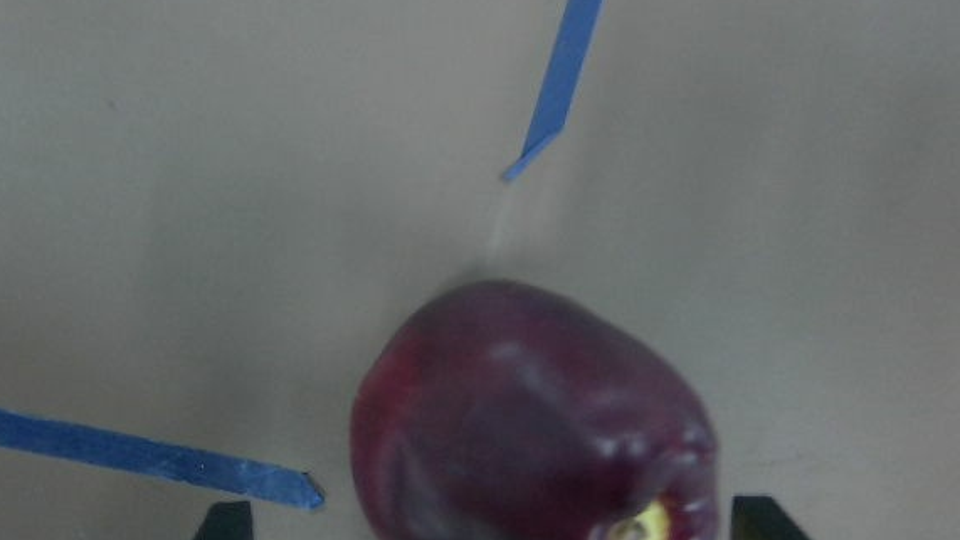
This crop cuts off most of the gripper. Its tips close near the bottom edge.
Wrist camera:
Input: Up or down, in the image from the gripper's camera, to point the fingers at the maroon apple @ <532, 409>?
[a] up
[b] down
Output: a
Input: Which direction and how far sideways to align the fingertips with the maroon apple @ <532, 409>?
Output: Right 12 millimeters
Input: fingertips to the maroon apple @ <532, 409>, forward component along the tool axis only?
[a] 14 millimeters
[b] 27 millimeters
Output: b
